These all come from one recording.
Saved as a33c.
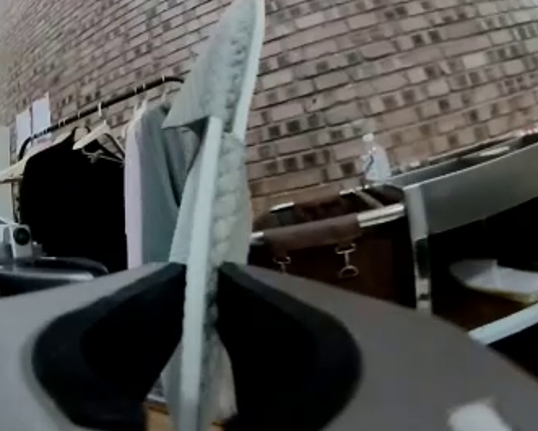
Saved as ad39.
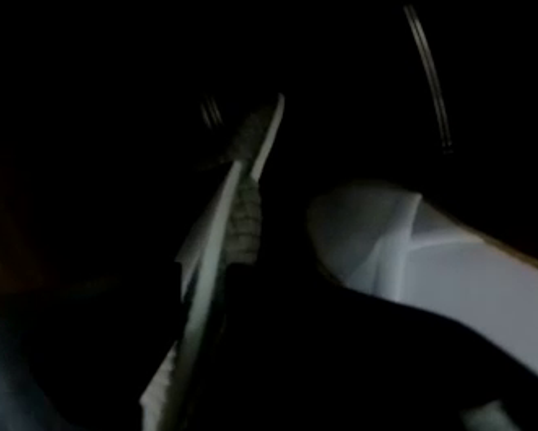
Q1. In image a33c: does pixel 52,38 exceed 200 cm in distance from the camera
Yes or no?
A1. no

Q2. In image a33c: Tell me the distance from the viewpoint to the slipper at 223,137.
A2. 11.2 cm

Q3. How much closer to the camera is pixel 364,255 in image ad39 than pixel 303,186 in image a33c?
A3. 68.8 cm

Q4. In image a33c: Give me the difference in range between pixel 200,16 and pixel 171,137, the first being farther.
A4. 19.3 cm

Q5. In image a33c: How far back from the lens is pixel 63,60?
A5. 90.4 cm

